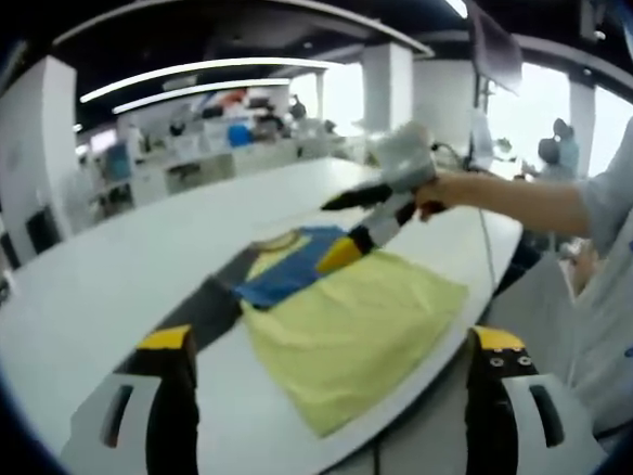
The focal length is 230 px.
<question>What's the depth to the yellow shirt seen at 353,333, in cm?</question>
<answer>33 centimetres</answer>
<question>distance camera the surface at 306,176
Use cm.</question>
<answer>108 centimetres</answer>
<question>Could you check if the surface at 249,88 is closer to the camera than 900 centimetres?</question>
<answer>yes</answer>
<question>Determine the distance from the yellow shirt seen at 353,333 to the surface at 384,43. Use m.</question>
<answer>4.98 metres</answer>
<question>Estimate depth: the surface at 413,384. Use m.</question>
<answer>0.25 metres</answer>
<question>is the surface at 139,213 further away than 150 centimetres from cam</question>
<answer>no</answer>
